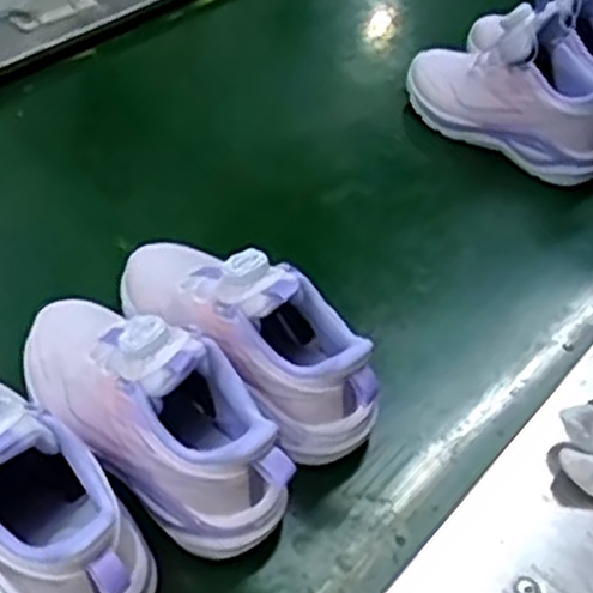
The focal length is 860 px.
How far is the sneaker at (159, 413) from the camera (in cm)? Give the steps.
Opposite edges: (52, 302), (277, 527)
Physical size parallel to the image plane ≈ 19.0 cm
Size in pixels = √((277 - 52)² + (527 - 302)²) = 318 px
Depth = focal length × physical size / size in pixels = 860 × 19.0 / 318 = 51.4 cm
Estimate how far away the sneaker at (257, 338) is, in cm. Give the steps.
Opposite edges: (141, 246), (366, 441)
Physical size parallel to the image plane ≈ 19.5 cm
Size in pixels = √((366 - 141)² + (441 - 246)²) = 298 px
Depth = focal length × physical size / size in pixels = 860 × 19.5 / 298 = 56.3 cm
